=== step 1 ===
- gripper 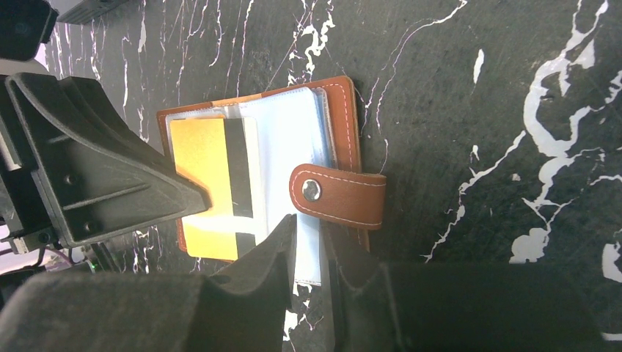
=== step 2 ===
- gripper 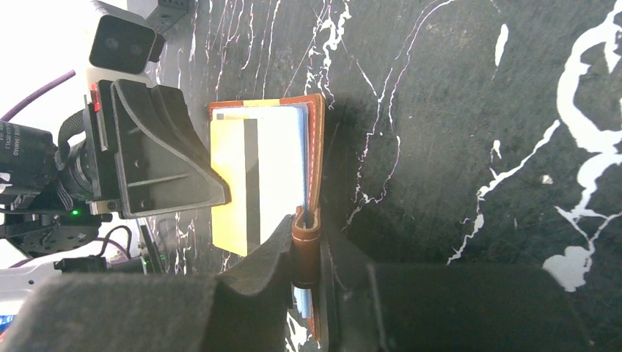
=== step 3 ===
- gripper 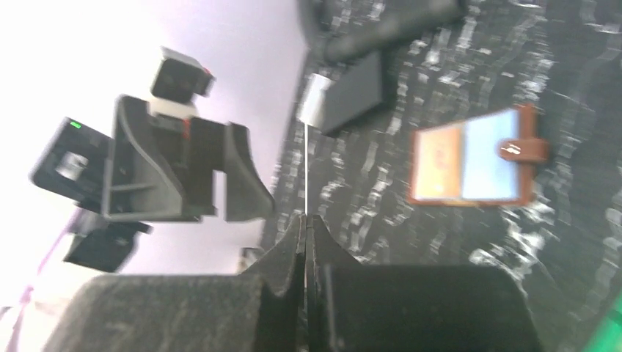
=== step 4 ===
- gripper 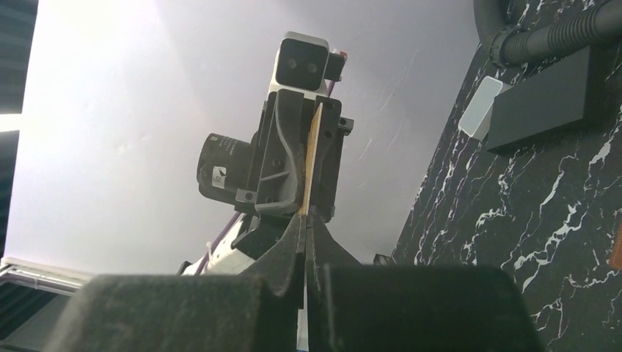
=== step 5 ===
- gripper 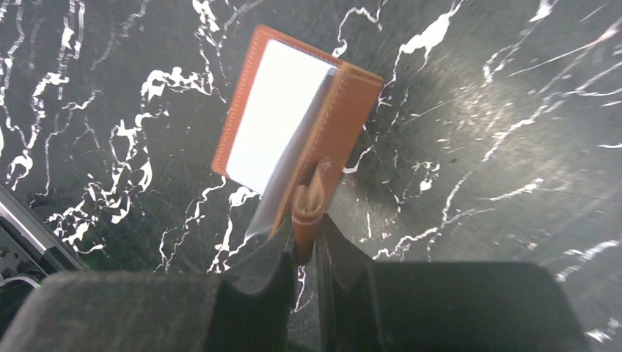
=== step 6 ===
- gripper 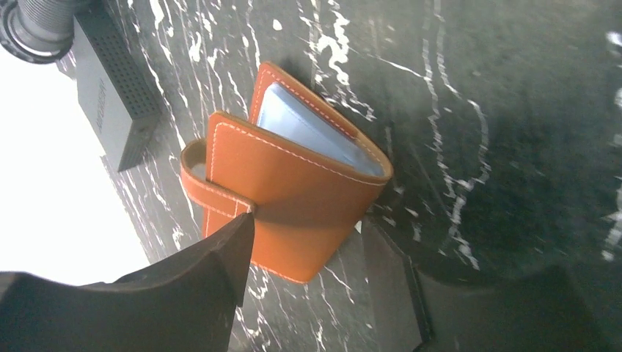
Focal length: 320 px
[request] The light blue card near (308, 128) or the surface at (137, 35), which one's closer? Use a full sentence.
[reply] Comparing the surface at (137, 35) and the light blue card near (308, 128), the smaller distance from the camera belongs to the light blue card near (308, 128).
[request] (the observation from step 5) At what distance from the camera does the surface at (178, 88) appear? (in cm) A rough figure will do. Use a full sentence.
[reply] The distance between the lens and the surface at (178, 88) is 23 centimeters.
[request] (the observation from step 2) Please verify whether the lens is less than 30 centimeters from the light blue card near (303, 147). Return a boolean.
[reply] true
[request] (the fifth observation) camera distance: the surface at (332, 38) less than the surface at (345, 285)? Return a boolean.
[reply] false
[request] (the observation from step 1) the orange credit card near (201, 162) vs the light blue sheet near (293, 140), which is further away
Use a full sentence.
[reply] Of the orange credit card near (201, 162) and the light blue sheet near (293, 140), the more remote from the camera is the orange credit card.
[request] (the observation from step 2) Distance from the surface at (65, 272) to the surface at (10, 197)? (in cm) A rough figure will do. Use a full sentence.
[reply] The segment joining the surface at (10, 197) and the surface at (65, 272) has a length of 26 centimeters.
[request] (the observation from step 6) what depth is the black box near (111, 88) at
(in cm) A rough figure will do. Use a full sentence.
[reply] Relative to the camera, the black box near (111, 88) sits at a depth of 27 centimeters.
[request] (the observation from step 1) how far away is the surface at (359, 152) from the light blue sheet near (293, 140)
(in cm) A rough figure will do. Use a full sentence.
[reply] The light blue sheet near (293, 140) and the surface at (359, 152) sit about 3 centimeters from each other.
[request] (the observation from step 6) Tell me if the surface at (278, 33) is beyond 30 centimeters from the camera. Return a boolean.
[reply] false
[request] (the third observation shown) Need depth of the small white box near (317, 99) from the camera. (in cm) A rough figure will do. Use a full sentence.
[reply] Along the camera's viewing axis, the small white box near (317, 99) is 66 centimeters out.
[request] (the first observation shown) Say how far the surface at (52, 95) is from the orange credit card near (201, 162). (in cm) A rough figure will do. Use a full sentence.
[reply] Going straight from the surface at (52, 95) to the orange credit card near (201, 162) covers 9 centimeters.
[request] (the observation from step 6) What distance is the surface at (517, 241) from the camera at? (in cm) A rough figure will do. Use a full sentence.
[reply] The range from the camera to the surface at (517, 241) is 11 centimeters.
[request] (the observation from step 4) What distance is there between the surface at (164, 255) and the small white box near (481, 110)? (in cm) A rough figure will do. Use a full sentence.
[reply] The segment joining the surface at (164, 255) and the small white box near (481, 110) has a length of 81 centimeters.
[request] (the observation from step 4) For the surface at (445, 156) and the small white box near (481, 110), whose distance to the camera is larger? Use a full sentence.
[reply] Between the surface at (445, 156) and the small white box near (481, 110), the object deeper in the scene is the surface at (445, 156).
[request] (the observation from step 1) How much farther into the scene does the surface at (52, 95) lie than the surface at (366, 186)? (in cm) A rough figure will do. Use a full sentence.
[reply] The difference in camera distance, the surface at (52, 95) minus the surface at (366, 186), is 5 centimeters.
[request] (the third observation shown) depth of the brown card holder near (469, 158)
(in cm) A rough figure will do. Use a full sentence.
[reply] The distance between the lens and the brown card holder near (469, 158) is 36 centimeters.
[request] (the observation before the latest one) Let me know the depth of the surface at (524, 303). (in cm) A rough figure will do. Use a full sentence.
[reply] The distance from the camera to the surface at (524, 303) is 3 centimeters.
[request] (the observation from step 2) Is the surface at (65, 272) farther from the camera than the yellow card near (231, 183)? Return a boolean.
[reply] true
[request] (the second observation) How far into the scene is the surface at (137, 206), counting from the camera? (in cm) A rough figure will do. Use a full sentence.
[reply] Looking through the camera, the surface at (137, 206) is about 22 centimeters away.
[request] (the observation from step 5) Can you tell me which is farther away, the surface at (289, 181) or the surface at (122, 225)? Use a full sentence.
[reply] Of the two, the surface at (289, 181) and the surface at (122, 225), the farther is the surface at (122, 225).
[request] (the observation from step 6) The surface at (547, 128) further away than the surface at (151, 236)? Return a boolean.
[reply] false
